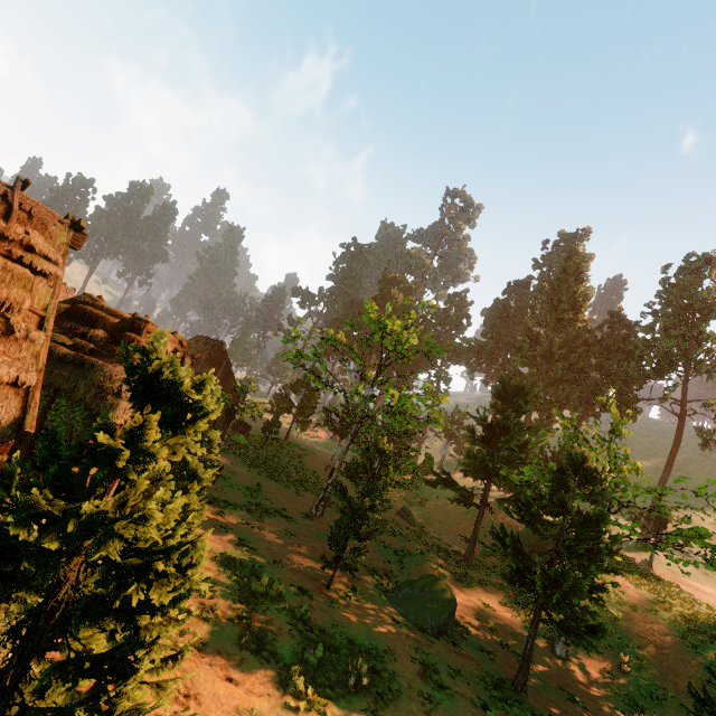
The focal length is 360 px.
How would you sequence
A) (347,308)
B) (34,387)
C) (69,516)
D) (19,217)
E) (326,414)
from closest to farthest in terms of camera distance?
(69,516), (34,387), (19,217), (326,414), (347,308)

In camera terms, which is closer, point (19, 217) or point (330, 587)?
point (19, 217)

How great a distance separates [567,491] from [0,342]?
17426mm

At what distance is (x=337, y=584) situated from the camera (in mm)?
14688

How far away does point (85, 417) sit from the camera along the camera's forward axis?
12039mm

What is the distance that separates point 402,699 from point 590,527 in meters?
8.99

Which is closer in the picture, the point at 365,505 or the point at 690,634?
the point at 365,505

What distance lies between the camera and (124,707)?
334 centimetres

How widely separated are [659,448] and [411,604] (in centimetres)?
7855

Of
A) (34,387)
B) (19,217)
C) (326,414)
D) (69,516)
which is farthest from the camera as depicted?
(326,414)

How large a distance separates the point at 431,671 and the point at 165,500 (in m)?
11.2

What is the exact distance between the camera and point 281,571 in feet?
45.4

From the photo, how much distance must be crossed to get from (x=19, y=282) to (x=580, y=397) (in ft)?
164

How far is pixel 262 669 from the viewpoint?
871cm

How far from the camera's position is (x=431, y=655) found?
1248 cm

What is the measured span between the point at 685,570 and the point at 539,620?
99.6ft

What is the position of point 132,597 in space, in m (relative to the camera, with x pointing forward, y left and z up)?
(3.61, 2.27, -2.42)

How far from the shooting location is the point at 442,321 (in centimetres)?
5962

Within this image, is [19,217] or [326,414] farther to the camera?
[326,414]

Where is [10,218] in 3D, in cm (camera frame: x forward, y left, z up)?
(861, 835, 335)

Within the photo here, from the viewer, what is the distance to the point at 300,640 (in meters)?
10.3

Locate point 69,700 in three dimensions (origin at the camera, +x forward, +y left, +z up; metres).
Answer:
(3.28, 2.64, -3.14)

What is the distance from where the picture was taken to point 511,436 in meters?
25.2
